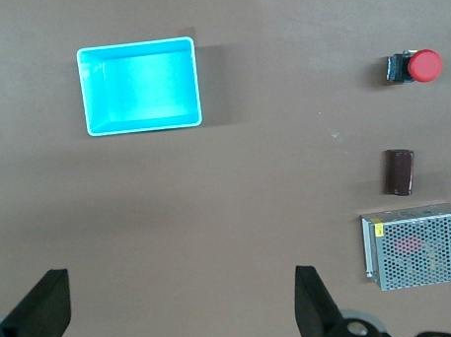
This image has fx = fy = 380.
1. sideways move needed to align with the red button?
Right 10.5 inches.
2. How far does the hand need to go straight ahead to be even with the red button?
11.6 inches.
